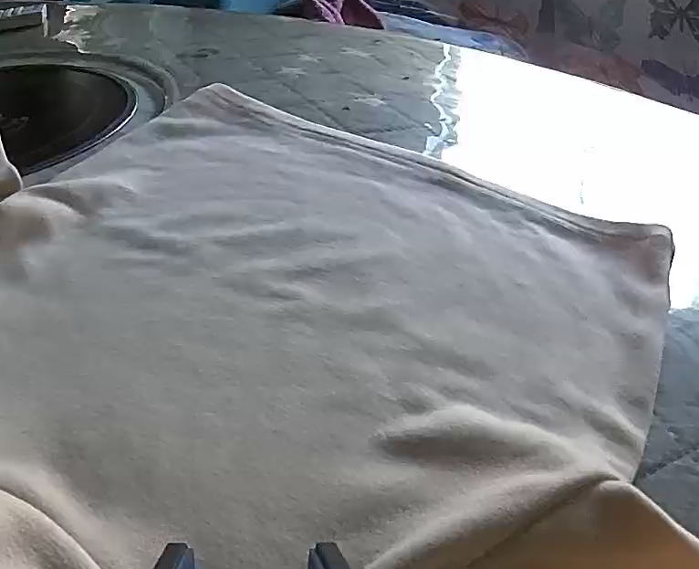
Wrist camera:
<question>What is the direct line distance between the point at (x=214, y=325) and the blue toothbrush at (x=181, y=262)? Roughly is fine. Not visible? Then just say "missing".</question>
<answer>missing</answer>
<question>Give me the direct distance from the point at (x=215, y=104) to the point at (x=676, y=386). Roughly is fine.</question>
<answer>approximately 31 cm</answer>
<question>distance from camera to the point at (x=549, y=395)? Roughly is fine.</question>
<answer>approximately 24 cm</answer>
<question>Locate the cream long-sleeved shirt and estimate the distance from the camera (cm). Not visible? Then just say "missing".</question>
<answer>(x=231, y=314), 25 cm</answer>
